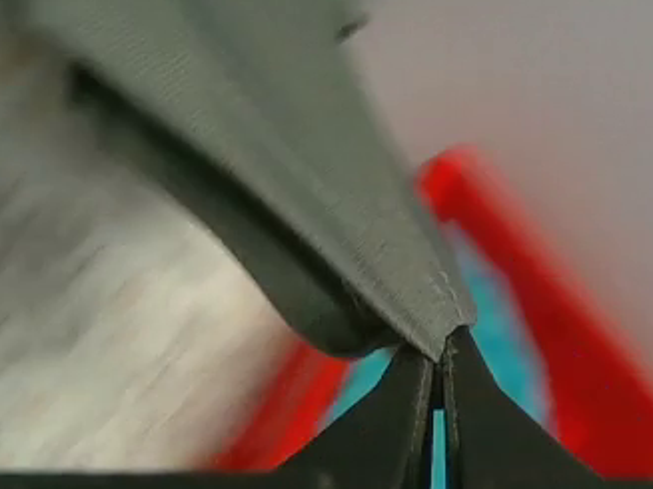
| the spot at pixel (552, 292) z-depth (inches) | 20.9 |
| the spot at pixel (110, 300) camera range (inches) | 15.0 |
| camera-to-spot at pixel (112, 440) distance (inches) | 14.5 |
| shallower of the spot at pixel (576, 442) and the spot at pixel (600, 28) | spot at pixel (600, 28) |
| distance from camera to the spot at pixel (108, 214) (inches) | 15.3 |
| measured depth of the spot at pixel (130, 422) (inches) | 14.8 |
